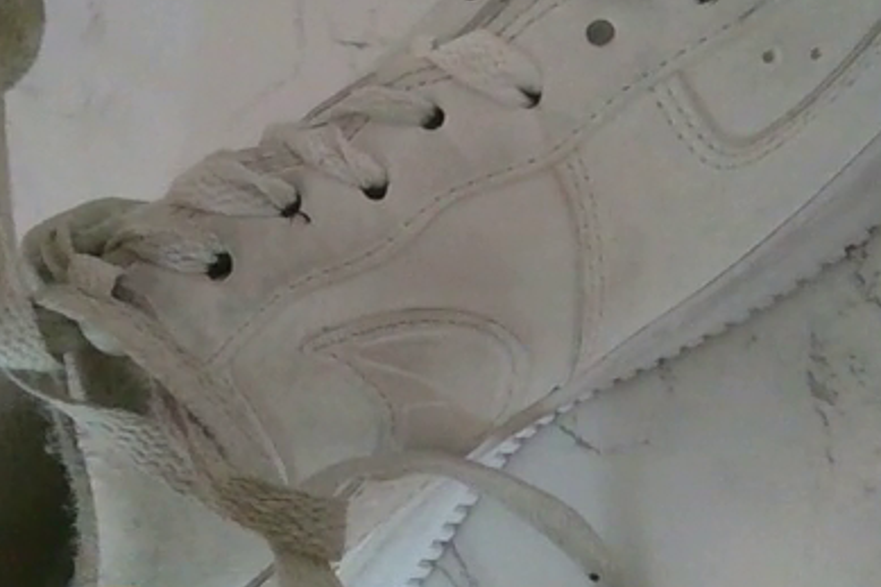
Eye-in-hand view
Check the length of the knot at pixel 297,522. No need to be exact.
Physically, the knot at pixel 297,522 is about 18 millimetres in length.
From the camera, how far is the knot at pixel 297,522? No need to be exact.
The distance between the lens and the knot at pixel 297,522 is 112 millimetres.
